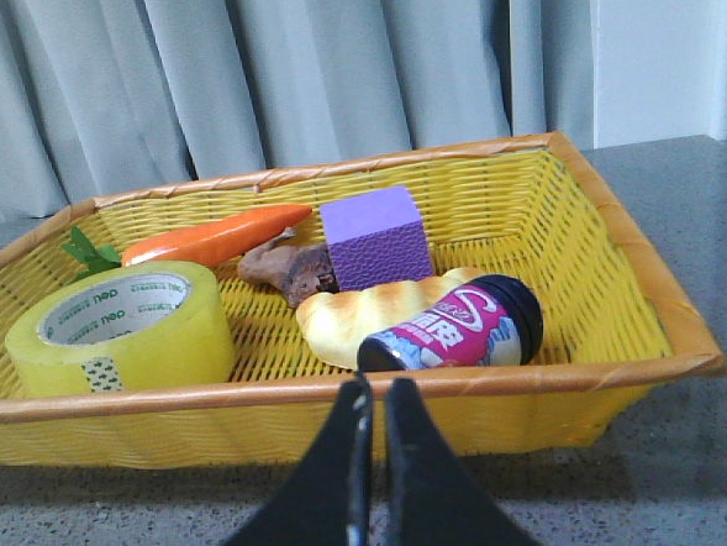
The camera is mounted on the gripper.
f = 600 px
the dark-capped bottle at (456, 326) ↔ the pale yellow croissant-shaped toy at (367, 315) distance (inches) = 2.4
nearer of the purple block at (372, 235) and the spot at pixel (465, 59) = purple block at (372, 235)
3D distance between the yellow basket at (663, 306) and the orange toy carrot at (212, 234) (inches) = 12.6
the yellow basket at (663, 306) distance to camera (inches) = 8.7
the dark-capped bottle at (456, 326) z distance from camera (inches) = 10.6
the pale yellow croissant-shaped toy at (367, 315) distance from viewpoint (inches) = 12.4
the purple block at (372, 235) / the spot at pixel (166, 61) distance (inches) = 14.6
